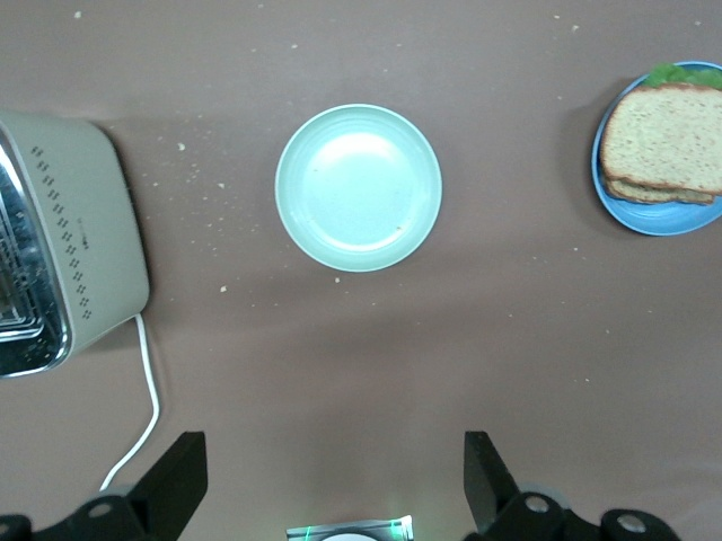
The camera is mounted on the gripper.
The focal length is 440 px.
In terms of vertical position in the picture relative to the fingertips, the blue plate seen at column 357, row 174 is further up.
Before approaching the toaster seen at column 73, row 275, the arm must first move 27.0 centimetres to the left and 4.0 centimetres up.
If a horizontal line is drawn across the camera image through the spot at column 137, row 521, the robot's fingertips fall above it.
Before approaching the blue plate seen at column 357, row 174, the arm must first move 0.0 centimetres to the right and 15.3 centimetres up.
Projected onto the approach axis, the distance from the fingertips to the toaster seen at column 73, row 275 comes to 25.6 centimetres.
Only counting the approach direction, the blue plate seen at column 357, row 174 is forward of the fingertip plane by 38.8 centimetres.
